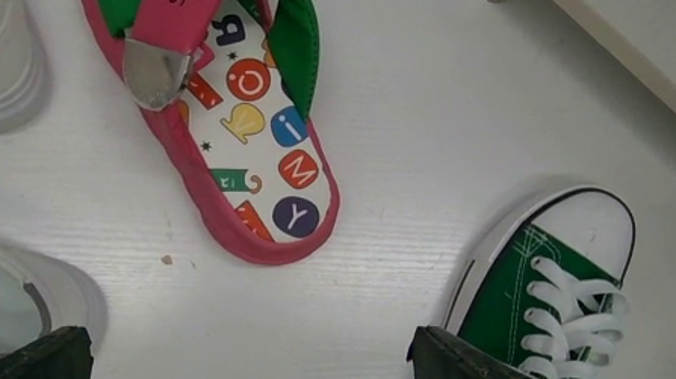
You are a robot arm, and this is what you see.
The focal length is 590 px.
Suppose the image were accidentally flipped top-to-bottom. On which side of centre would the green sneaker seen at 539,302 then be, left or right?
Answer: right
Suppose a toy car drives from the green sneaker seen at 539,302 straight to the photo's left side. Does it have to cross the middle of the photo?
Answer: yes
